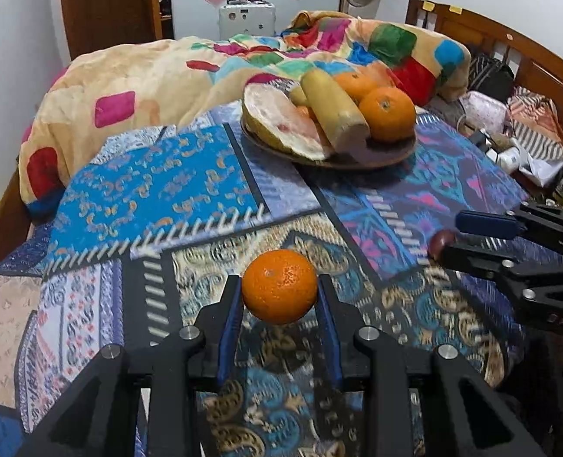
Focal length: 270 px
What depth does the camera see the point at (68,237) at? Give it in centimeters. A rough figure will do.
18 cm

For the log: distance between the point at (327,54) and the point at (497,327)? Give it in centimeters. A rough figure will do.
74 cm

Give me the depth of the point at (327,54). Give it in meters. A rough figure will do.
0.62 m

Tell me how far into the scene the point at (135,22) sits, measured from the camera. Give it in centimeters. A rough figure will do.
157 cm

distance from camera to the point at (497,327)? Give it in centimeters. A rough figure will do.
13 cm

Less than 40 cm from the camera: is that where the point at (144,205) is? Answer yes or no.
yes

